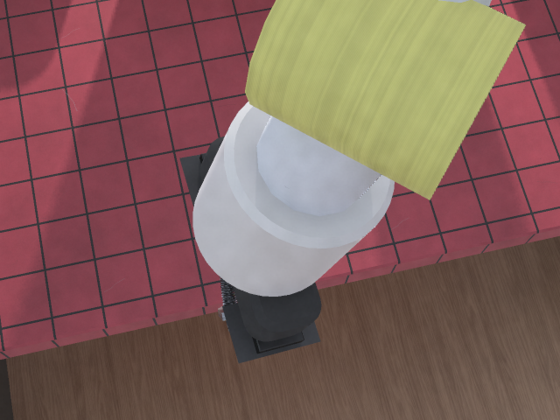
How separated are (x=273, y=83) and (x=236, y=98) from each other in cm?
53.7

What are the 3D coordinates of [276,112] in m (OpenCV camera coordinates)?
(-0.001, -0.029, 0.256)

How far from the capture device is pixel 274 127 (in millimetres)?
293

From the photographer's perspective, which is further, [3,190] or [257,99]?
[3,190]

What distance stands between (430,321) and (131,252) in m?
0.818

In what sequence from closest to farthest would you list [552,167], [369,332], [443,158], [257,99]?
1. [443,158]
2. [257,99]
3. [552,167]
4. [369,332]

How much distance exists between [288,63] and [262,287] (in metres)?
0.142

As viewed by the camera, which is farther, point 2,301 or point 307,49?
point 2,301

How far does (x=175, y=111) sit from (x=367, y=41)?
1.814 feet

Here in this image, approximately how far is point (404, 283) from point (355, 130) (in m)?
1.238

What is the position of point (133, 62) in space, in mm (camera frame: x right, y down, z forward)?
(-133, -134, 785)

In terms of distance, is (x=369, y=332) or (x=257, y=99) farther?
(x=369, y=332)

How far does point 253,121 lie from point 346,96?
3.49 inches

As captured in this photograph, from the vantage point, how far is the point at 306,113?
24.6 centimetres

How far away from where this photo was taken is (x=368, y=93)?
23.3 centimetres

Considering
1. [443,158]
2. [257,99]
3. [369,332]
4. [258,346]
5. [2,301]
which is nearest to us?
[443,158]

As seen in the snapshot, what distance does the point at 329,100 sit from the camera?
0.780 ft

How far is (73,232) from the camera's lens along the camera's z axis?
727mm

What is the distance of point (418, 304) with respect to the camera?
1.443 m

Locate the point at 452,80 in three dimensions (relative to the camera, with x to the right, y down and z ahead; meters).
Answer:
(0.045, -0.034, 0.226)

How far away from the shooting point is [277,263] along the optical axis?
1.083 ft

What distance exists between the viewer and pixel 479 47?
228mm

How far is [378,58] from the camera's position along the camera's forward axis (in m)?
0.230
